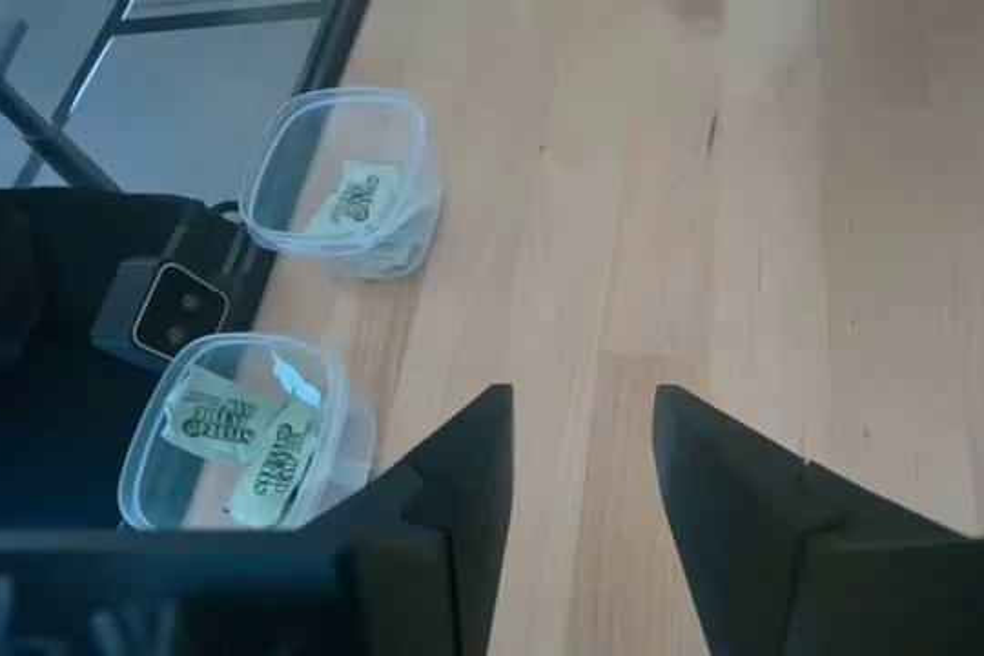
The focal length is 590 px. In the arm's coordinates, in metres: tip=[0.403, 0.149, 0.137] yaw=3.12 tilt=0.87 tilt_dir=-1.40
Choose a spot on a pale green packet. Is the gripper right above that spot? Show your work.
Pale green packet: pixel (219, 416)
Going straight down, the gripper lands at: (632, 536)
Gap right in the image ≈ -0.166 m
Gap up in the image ≈ 0.049 m
Image right, in the arm's axes = (cos(yaw), sin(yaw)) = (cos(3.12), sin(3.12)) = (-1.000, 0.022)
Image up, in the arm's axes = (-sin(yaw), cos(yaw)) = (-0.022, -1.000)
Move = gap right · image right + gap up · image up = -0.166 · (-1.000, 0.022) + 0.049 · (-0.022, -1.000) = (0.165, -0.053) m
New position = tip + move = (0.403, 0.149) + (0.165, -0.053) = (0.568, 0.096) m
Length of the move = √(0.165² + (-0.053)²) = 0.173 m
Lined up (within 0.02 m)? 0.173 ≥ 0.02, so no
